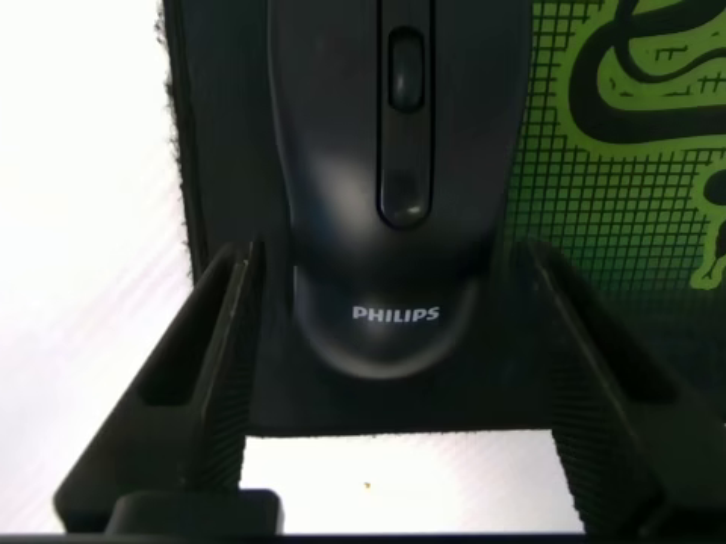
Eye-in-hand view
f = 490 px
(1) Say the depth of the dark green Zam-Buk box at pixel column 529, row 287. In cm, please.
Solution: No dark green Zam-Buk box in view
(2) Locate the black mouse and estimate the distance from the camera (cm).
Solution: column 386, row 166, 10.1 cm
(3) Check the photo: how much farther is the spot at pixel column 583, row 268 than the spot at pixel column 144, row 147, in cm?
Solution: ~2.2 cm
